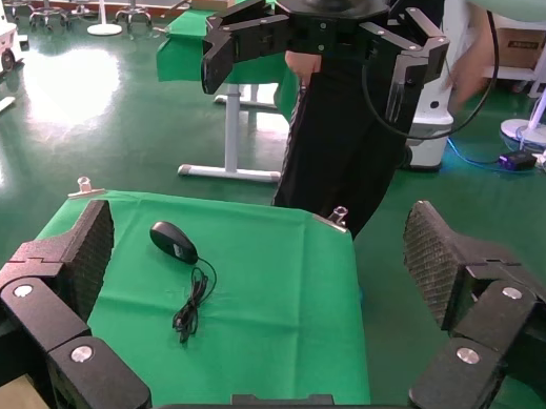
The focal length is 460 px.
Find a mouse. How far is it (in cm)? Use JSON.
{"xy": [169, 239], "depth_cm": 78.8}
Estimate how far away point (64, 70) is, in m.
3.47
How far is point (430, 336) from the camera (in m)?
1.53
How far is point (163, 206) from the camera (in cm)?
92.5
